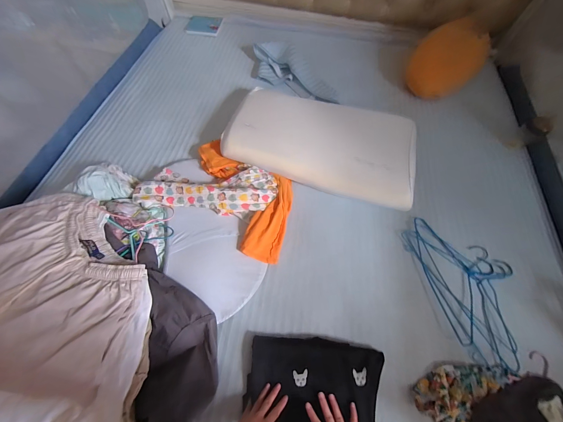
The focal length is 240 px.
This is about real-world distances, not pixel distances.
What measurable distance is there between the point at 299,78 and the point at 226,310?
0.979 meters

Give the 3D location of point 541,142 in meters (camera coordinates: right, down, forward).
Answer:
(0.921, -0.243, 0.843)

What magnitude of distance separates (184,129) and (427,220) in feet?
3.181

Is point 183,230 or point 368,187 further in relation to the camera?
point 368,187

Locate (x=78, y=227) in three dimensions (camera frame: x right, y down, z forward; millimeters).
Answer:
(-511, 41, 600)

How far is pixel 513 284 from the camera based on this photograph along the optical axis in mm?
719

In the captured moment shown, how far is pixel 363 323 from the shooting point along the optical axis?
65.8 cm

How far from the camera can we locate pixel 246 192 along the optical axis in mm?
703

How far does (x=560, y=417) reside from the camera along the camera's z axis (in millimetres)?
554

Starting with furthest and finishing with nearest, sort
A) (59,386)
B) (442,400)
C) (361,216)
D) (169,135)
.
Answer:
(169,135) > (361,216) > (442,400) > (59,386)

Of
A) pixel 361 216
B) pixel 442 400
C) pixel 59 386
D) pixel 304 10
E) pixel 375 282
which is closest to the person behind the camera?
pixel 59 386

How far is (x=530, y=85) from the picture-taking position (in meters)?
1.087

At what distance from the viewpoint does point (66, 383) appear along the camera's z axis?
0.489 m

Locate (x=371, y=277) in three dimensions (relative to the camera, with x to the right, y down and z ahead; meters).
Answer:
(0.270, 0.199, 0.714)

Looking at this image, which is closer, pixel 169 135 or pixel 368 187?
pixel 368 187

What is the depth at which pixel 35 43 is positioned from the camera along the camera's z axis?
121.0cm

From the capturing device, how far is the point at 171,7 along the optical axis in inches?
49.93

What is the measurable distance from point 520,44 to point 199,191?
1562 mm

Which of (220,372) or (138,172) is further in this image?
(138,172)

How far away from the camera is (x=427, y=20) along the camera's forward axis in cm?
115.3

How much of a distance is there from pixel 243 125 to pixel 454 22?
929 millimetres

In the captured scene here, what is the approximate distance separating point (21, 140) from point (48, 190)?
1.077 meters

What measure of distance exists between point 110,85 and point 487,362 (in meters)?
1.606
